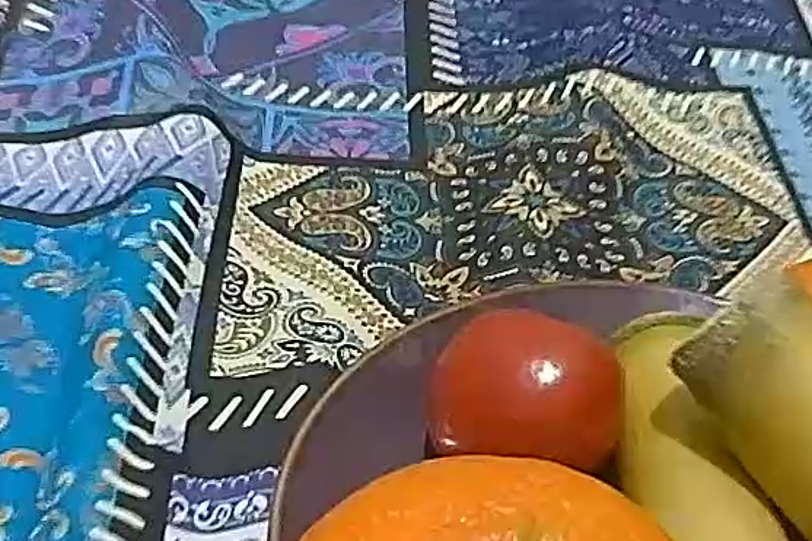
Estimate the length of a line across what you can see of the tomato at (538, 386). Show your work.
Actual size ~ 4.8 cm
Endpoints: (427, 373), (623, 397)
Size in pixels = sqrt((623 - 427)**2 + (397 - 373)**2) = 197 px
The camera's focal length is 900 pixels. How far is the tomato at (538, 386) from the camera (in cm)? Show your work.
Depth = focal length * actual size / size in pixels = 900 * 4.8 / 197 = 21.9 cm
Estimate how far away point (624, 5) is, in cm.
41.7
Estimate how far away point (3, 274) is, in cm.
27.3
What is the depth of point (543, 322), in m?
0.220
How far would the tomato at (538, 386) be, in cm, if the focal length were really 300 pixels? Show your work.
Depth = focal length * actual size / size in pixels = 300 * 4.8 / 197 = 7.3 cm
